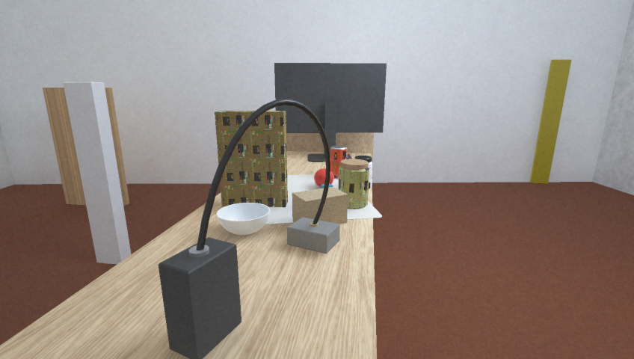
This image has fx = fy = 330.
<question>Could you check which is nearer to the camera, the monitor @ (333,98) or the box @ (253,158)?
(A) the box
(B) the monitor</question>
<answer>A</answer>
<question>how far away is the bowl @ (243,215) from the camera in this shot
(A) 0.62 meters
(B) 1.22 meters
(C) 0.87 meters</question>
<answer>C</answer>
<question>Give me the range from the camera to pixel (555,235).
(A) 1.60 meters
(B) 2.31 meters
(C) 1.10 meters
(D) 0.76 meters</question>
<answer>B</answer>
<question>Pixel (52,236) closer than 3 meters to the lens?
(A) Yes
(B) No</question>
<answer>A</answer>
